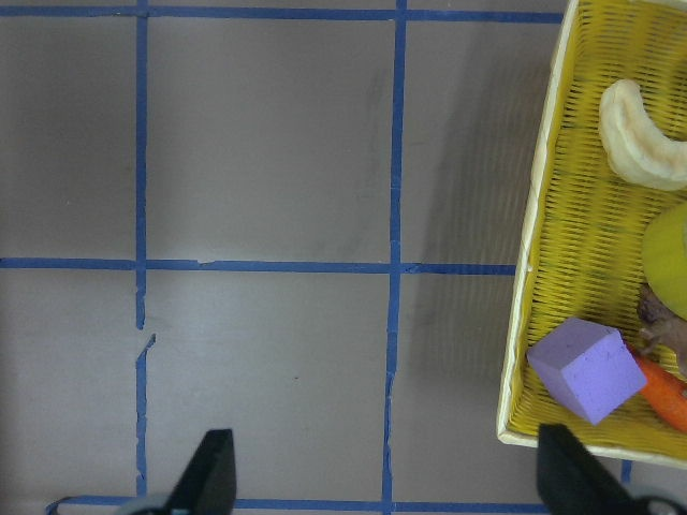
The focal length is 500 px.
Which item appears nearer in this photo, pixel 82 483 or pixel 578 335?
pixel 578 335

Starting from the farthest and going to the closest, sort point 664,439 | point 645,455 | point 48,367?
point 48,367 > point 664,439 > point 645,455

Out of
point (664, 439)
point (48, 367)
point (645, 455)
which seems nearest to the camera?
point (645, 455)

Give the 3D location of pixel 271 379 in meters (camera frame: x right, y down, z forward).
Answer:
(-0.071, 0.116, 0.482)

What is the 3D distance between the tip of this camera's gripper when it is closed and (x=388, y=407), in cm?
33.6

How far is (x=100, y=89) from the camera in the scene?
464mm

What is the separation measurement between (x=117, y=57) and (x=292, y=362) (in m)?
0.329

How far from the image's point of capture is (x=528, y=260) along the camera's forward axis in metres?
0.409

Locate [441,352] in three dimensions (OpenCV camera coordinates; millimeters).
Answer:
(93, 90, 480)

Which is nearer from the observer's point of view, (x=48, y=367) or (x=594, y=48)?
(x=594, y=48)

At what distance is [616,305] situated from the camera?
1.550 ft

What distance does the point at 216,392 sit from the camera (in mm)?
483

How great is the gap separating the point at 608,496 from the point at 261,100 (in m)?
0.429

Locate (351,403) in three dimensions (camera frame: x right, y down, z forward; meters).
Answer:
(0.006, 0.140, 0.483)

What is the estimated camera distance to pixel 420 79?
0.461 m

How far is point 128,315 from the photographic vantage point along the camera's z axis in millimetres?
479

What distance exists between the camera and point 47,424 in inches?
19.20

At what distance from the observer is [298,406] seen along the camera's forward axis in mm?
484

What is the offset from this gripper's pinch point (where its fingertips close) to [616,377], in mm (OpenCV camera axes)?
(211, 39, 248)

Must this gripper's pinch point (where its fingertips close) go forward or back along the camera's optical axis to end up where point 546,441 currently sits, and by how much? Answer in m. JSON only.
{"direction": "back", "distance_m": 0.022}

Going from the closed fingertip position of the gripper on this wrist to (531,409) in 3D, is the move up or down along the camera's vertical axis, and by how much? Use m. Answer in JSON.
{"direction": "down", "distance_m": 0.076}

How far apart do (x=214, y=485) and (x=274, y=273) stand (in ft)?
1.165

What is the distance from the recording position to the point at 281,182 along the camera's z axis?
0.469 metres

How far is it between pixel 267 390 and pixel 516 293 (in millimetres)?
249

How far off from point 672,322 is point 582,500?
391 mm

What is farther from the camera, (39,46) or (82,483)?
(82,483)

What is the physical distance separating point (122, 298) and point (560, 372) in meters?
0.399
